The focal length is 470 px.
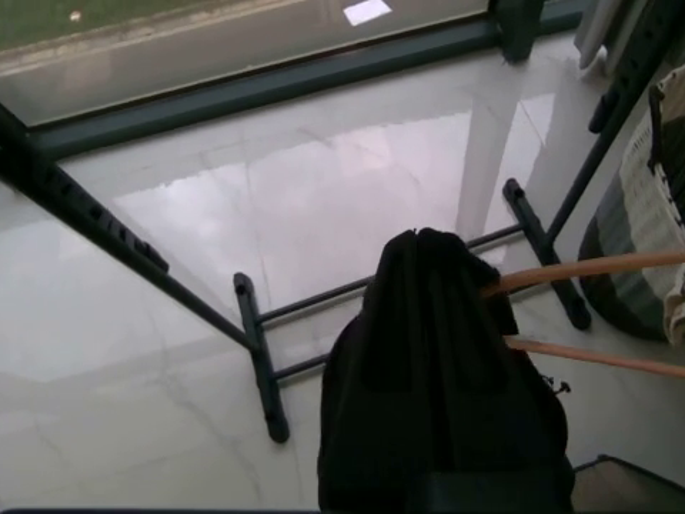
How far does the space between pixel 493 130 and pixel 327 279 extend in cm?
63.1

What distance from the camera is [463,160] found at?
1262 mm

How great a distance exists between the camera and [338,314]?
1117 mm

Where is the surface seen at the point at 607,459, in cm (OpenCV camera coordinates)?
(41.3, 31.6, 69.4)

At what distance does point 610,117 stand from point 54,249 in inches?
53.06

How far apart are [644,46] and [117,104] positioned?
1378mm

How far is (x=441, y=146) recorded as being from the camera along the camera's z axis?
1291 millimetres

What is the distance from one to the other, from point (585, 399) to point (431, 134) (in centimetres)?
78.7

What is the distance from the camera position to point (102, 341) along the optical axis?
1.172 metres

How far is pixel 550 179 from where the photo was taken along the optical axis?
1.203 m

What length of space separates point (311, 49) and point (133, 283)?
2.764 ft

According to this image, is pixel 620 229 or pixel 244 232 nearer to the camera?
pixel 620 229

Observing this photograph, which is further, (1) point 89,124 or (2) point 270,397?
(1) point 89,124

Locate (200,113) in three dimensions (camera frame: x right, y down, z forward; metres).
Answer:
(-0.418, -0.426, 1.417)

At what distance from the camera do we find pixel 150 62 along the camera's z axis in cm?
134.0

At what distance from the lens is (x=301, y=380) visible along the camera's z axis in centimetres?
106.4

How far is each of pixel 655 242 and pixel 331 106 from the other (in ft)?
3.218

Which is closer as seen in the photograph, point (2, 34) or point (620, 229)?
point (620, 229)

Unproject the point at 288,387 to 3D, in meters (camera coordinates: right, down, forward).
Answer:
(-0.118, 0.294, 1.059)

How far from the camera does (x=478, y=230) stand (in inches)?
46.03

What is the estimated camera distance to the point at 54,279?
4.157ft
